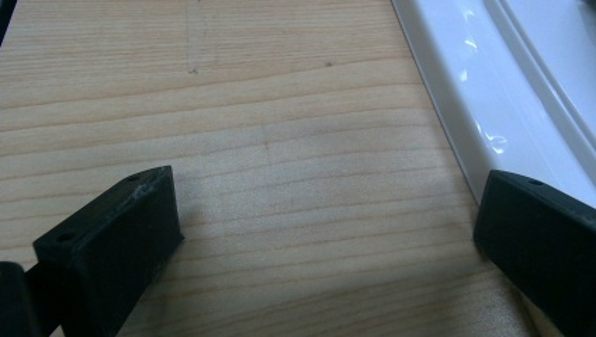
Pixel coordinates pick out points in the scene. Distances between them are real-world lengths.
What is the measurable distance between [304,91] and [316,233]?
5.6 cm

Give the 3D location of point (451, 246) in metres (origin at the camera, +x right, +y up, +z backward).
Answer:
(0.048, -0.024, -0.095)

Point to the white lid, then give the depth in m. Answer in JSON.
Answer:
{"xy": [506, 90], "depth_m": 0.113}

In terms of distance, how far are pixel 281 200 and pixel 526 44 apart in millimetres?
118

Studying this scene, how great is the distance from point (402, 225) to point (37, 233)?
0.117 metres

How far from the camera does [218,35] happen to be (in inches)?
5.23

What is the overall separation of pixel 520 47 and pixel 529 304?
9.8 centimetres

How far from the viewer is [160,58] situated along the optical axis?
5.02 inches

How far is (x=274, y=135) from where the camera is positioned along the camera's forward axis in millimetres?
112

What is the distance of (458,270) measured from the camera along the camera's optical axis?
0.302 feet

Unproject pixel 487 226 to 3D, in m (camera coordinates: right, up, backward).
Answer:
(0.050, -0.015, -0.080)

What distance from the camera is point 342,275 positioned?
9.2 cm

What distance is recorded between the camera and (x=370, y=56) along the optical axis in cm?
12.8

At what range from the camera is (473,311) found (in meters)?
0.087

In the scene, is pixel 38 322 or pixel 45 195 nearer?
pixel 38 322

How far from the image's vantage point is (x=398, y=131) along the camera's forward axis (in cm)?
11.3

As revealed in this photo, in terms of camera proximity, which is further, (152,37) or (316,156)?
(152,37)

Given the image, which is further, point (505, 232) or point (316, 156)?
point (316, 156)
